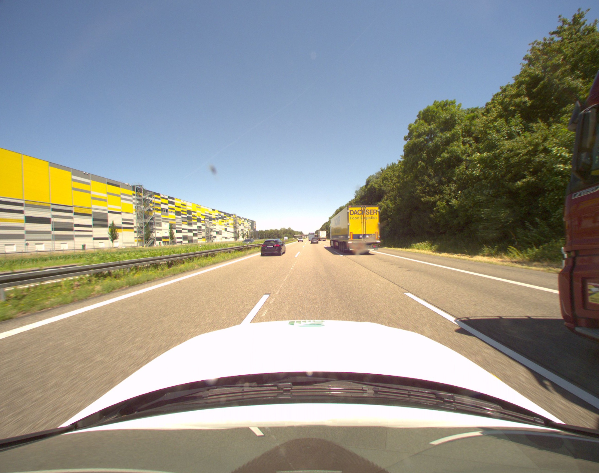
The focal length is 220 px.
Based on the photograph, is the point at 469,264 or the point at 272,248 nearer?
the point at 469,264

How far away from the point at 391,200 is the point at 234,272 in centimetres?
3412

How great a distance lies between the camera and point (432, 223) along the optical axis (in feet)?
79.8

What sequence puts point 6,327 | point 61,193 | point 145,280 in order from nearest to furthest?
point 6,327
point 145,280
point 61,193

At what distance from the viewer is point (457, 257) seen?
1434 centimetres

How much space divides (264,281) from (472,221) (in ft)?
68.0

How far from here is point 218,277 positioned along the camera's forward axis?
352 inches

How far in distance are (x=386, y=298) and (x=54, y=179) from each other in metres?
106

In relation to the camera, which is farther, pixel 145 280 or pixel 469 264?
pixel 469 264

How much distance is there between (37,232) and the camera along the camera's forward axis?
217 feet

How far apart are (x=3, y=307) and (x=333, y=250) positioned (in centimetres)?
2317

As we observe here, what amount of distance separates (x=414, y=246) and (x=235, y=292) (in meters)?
23.5

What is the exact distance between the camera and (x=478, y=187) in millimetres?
17948

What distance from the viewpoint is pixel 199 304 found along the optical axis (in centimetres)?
533

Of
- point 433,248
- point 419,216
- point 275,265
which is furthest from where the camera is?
point 419,216

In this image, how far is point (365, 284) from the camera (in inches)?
278

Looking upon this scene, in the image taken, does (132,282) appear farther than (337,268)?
No

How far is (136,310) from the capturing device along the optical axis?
4917 millimetres

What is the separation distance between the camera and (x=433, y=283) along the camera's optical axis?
6.92 m

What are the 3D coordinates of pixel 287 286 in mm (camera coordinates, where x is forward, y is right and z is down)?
(7078, -525, 1603)

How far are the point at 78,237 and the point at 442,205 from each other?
107552mm

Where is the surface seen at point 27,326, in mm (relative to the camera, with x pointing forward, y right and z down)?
(4098, -5049, 1642)

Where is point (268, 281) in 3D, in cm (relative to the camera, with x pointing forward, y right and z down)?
(792, -125, 161)
